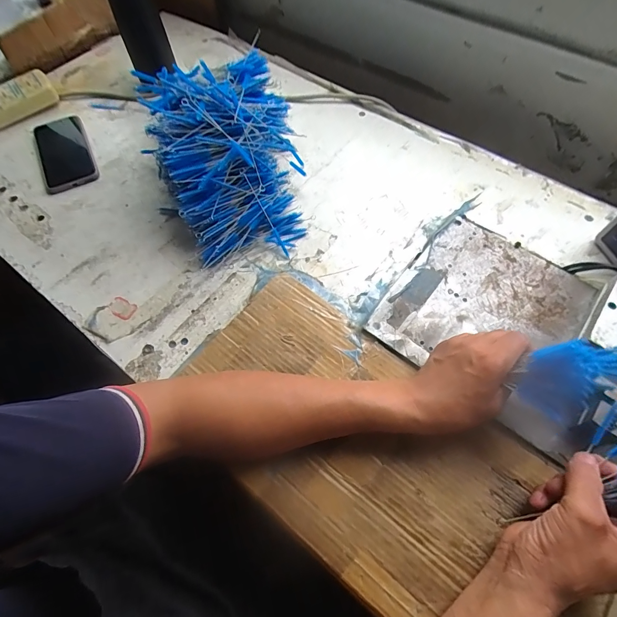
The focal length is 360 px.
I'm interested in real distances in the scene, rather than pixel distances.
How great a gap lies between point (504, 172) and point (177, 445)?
23.73 inches

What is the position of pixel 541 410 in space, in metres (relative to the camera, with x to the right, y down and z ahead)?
(0.240, 0.105, 0.373)

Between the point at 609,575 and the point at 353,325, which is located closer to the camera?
the point at 609,575

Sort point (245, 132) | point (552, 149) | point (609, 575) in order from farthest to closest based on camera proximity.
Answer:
1. point (552, 149)
2. point (245, 132)
3. point (609, 575)

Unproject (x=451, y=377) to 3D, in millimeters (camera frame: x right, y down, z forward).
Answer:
(135, 65, 342)

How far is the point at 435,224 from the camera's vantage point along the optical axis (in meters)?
0.521

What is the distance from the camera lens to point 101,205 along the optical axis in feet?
1.785

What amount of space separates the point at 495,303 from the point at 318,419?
0.269 m

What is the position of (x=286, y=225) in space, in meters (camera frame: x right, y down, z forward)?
(-0.031, -0.119, 0.515)

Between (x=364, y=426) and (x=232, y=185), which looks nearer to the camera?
(x=364, y=426)

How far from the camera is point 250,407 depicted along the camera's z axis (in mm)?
339

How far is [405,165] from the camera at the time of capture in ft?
1.920

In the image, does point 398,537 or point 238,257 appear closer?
point 398,537

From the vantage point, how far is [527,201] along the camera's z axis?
543 mm

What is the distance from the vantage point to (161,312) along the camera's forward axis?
46.4cm

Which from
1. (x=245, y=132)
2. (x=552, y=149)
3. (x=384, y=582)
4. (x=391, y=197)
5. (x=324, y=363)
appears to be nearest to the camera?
(x=384, y=582)

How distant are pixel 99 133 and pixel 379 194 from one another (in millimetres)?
506

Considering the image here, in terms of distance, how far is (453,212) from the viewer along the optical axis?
1.720 ft

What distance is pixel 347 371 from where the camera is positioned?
416 mm

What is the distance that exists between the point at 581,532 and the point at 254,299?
37.8 cm

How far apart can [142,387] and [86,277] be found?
9.62 inches

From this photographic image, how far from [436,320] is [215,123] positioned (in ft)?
1.208

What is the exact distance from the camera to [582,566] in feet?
0.863
